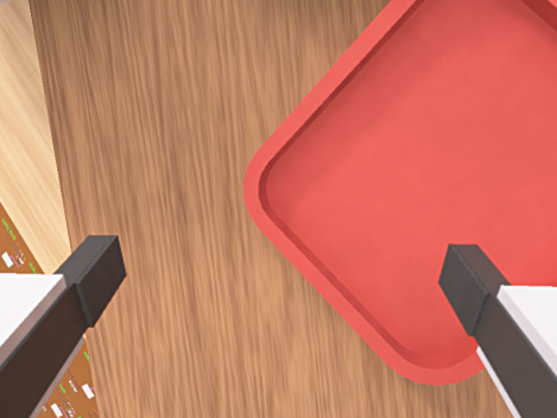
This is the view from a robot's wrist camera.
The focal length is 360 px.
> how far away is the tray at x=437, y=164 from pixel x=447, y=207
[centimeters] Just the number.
1.9
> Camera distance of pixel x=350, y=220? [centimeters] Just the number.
16.5
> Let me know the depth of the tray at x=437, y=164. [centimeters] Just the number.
15.1
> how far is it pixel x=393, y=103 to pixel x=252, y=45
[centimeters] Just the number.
7.1
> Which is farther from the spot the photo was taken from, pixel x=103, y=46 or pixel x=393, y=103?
pixel x=103, y=46
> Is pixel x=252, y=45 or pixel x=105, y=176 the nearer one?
pixel x=252, y=45
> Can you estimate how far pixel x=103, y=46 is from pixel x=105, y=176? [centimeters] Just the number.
6.9
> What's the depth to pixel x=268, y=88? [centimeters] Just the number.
17.1
